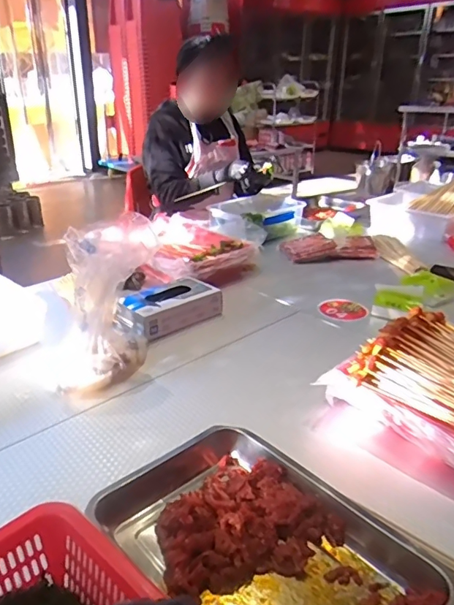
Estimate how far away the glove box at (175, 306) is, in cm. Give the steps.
Opposite edges: (119, 324), (219, 289)
Physical size ≈ 24.9 cm
Size in pixels = √((219 - 119)² + (324 - 289)²) = 106 px
Focal length ≈ 490 px
Depth = focal length × physical size / size in pixels = 490 × 24.9 / 106 = 115.1 cm
